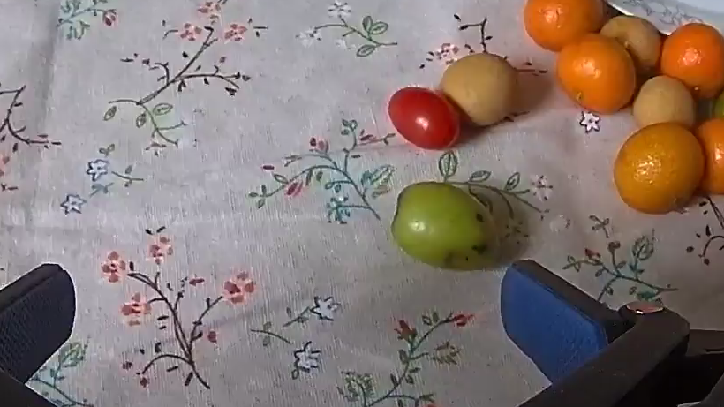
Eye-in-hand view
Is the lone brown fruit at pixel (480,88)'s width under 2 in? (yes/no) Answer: Yes
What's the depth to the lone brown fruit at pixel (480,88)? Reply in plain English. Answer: The distance from the camera to the lone brown fruit at pixel (480,88) is 242 mm.
